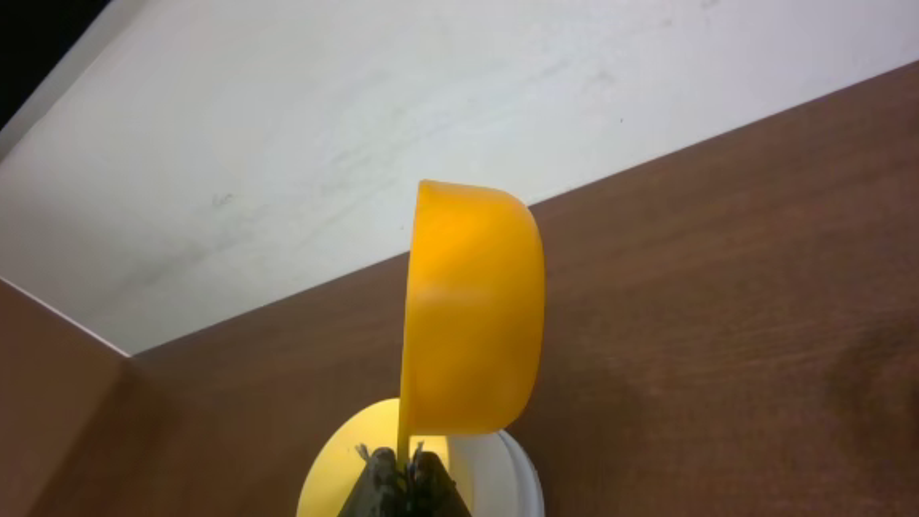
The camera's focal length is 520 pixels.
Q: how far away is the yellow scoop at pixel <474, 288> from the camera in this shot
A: 9.5 centimetres or so.
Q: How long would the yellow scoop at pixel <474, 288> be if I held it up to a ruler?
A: Probably 5.0 centimetres.
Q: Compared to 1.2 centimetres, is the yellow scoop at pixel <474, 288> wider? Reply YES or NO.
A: YES
